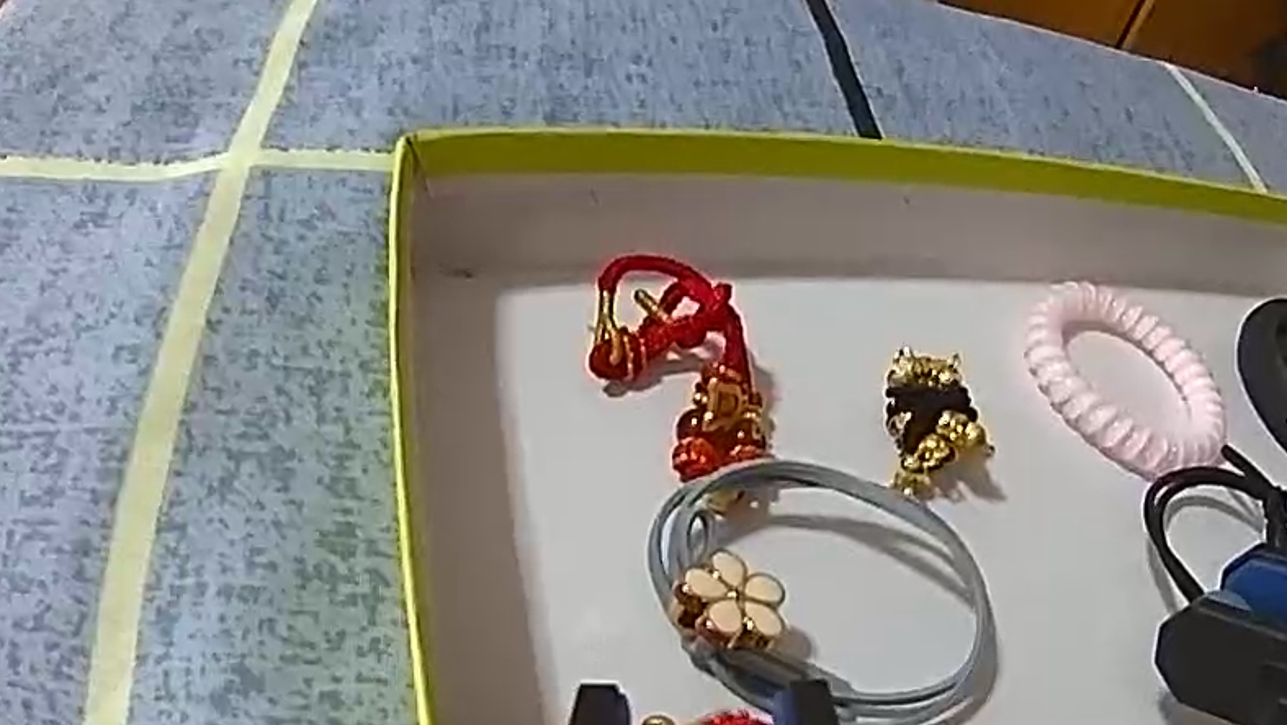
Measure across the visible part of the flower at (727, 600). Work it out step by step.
True size ≈ 1.6 cm
Opposite edges: (679, 578), (781, 625)
Size in pixels = √((781 - 679)² + (625 - 578)²) = 112 px
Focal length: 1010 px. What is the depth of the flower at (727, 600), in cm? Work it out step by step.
Distance = focal length · true size / size in pixels = 1010 · 1.6 / 112 = 14.4 cm
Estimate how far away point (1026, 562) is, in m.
0.181
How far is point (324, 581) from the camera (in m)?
0.149
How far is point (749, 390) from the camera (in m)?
0.185
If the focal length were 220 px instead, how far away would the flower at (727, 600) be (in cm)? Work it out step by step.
Distance = focal length · true size / size in pixels = 220 · 1.6 / 112 = 3.1 cm
